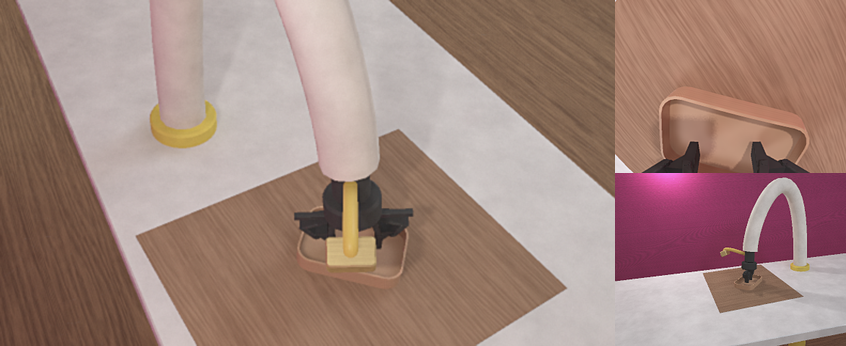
camera depth of pixel (747, 143):
13.7 cm
distance to the tray at pixel (727, 134) minus distance to pixel (649, 16):
2.6 cm
nearer to lens (pixel (657, 94) / pixel (785, 13)):
Pixel (785, 13)
line length pixel (649, 16) to the tray at pixel (727, 134):
11.8 cm
